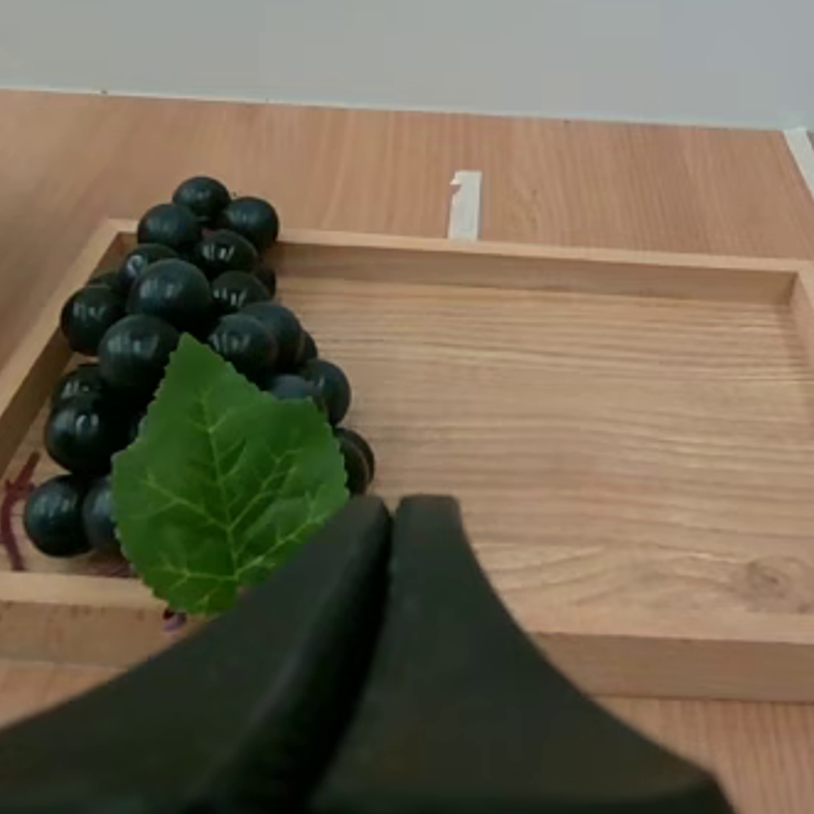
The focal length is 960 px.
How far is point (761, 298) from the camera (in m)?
0.351
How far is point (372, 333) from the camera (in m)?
0.328
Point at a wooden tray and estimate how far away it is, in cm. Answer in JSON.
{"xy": [697, 416], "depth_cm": 30.4}
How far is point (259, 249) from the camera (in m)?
0.327
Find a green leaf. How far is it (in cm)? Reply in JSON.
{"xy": [227, 478], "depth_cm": 22.1}
